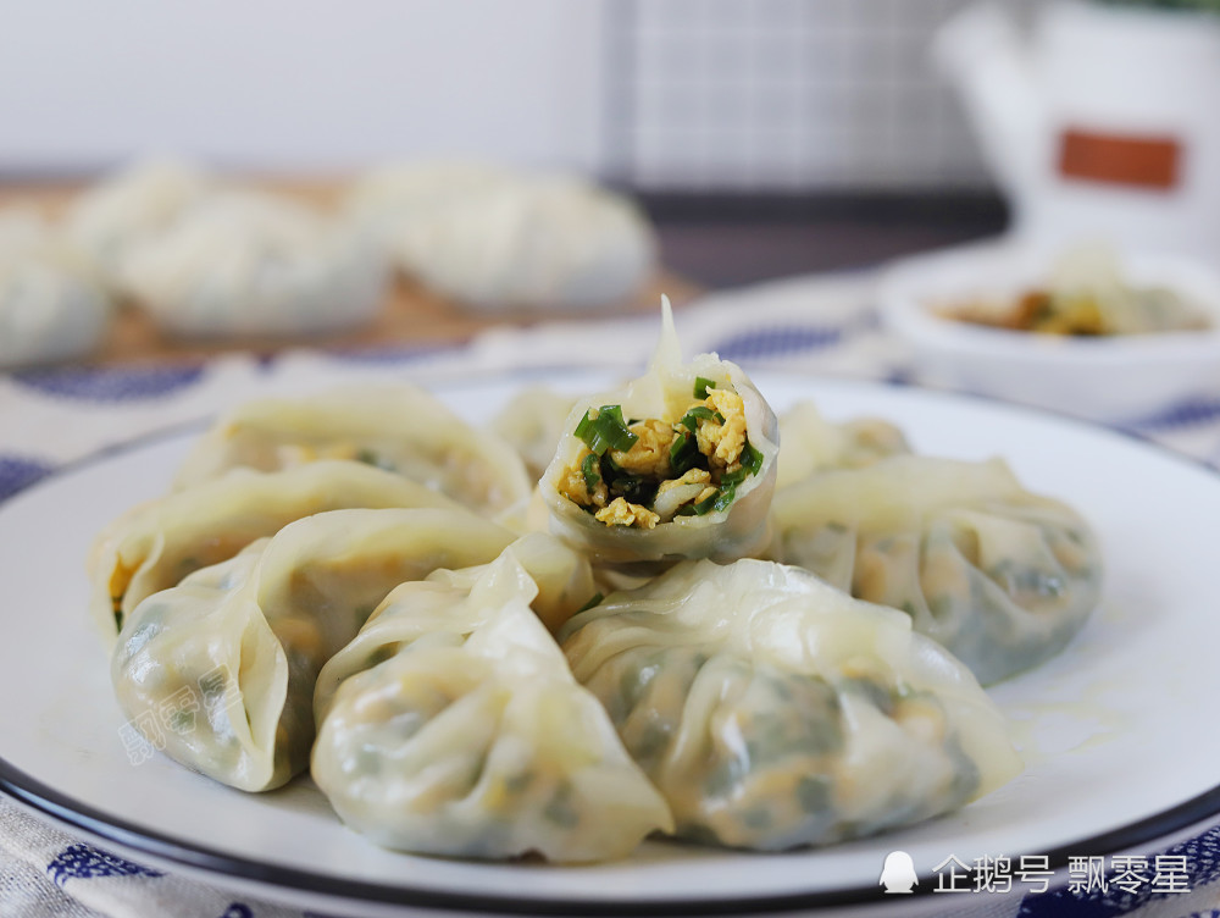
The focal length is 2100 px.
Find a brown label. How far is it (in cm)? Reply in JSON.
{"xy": [1120, 159], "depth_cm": 76.7}
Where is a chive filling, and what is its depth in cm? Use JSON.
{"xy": [664, 462], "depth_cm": 36.8}
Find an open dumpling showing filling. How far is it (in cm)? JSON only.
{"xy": [667, 463], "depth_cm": 36.8}
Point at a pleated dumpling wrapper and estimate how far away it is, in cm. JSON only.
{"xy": [787, 706], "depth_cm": 33.8}
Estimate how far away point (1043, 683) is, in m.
0.391
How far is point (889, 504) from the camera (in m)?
0.417
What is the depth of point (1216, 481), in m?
0.447
